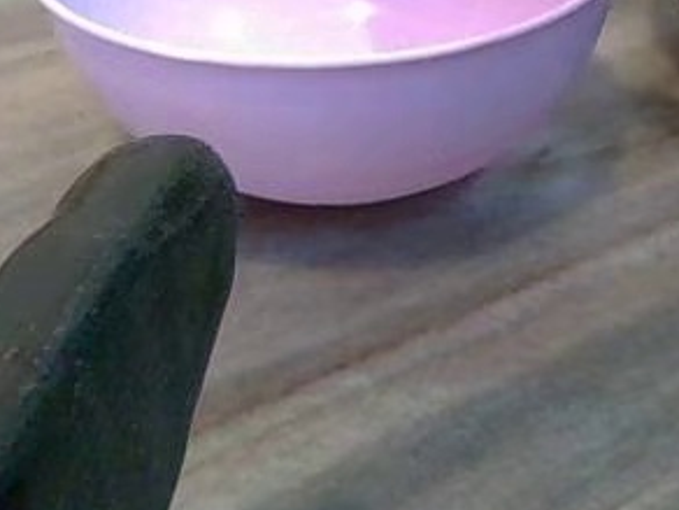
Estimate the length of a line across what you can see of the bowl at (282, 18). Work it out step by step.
Real span ≈ 11.0 cm
Edges: (54, 18), (603, 18)
Apparent span = 603 - 54 = 549 px
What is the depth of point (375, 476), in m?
0.170
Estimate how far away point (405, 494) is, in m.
0.167
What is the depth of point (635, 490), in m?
0.169
